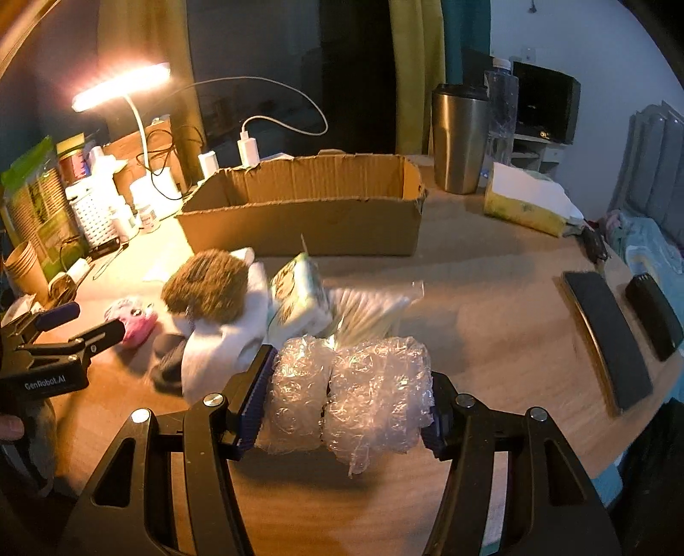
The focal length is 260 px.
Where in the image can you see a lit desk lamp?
(122,88)

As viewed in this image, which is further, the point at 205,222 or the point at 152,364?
the point at 205,222

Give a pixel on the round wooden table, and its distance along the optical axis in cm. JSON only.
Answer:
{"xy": [492, 308], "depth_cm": 20.1}

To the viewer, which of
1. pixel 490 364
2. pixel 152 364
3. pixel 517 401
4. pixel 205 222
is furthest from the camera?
pixel 205 222

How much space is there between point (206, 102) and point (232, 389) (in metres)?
0.68

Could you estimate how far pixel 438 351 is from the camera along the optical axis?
0.593ft

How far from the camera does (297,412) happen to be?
0.08 metres

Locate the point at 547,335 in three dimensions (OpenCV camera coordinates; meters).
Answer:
(0.182, 0.048, 0.171)

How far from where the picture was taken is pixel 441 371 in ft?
0.55

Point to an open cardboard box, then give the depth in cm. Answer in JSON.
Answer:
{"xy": [308, 205], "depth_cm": 22.0}

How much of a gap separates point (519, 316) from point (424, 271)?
0.10m

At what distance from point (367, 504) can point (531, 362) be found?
15.6cm

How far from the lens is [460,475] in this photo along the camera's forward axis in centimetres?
4.3

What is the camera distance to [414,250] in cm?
25.6

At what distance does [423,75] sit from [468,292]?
0.85 meters

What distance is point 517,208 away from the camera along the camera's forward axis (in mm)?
270

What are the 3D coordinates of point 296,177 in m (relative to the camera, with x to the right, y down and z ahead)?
(-0.056, -0.137, 0.332)

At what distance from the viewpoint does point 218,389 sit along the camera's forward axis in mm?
137

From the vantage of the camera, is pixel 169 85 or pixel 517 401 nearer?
pixel 517 401

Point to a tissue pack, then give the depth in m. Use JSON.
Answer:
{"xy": [299, 300], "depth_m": 0.174}

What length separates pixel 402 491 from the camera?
0.11 meters
